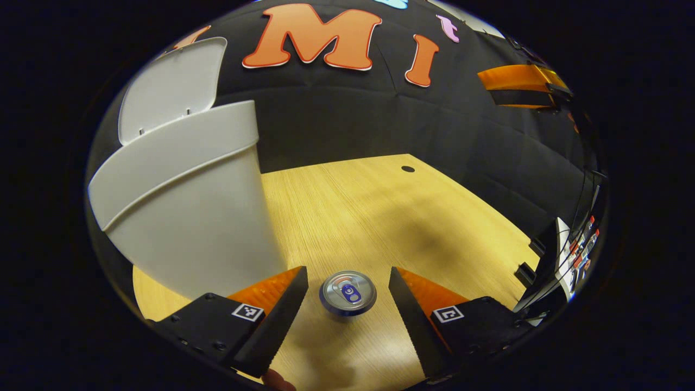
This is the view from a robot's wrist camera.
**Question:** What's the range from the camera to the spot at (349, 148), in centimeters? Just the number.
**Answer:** 65.7

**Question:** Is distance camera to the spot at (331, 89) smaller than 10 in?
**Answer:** nope

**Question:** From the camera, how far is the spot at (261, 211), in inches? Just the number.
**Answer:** 7.5

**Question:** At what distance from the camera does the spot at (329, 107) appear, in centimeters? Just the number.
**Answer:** 48.3

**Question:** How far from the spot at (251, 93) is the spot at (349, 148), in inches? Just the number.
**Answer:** 17.1

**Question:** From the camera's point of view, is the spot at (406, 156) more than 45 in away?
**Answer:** nope

